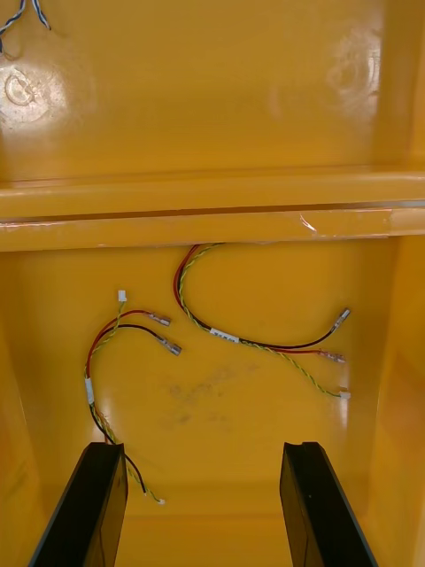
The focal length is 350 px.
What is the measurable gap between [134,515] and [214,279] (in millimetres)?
243

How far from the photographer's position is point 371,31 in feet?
0.69

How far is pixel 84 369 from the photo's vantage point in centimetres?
27.9

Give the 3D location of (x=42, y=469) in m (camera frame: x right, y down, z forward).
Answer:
(-0.146, 0.169, 0.313)

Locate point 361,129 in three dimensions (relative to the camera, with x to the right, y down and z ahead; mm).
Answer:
(103, -101, 228)

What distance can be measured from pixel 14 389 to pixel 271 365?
211 mm

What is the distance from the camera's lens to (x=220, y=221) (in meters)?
0.18

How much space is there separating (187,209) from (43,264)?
134mm

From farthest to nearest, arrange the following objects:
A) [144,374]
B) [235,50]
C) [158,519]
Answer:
[158,519]
[144,374]
[235,50]

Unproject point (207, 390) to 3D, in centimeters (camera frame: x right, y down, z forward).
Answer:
(0.2, 8.7, 28.5)

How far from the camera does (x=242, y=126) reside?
228 mm

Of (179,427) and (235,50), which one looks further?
(179,427)

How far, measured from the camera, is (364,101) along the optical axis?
223 millimetres

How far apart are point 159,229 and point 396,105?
17.6 centimetres

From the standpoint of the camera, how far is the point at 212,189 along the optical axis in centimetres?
17.9

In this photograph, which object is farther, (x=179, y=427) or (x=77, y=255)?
(x=179, y=427)

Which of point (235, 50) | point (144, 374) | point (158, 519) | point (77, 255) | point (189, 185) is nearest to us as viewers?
point (189, 185)

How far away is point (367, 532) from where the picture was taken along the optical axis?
317 millimetres

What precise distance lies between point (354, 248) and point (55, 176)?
216mm

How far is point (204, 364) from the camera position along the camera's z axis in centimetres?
27.8

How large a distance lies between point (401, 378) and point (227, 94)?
0.23 metres

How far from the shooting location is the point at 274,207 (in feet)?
0.59

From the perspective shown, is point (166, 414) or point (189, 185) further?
point (166, 414)
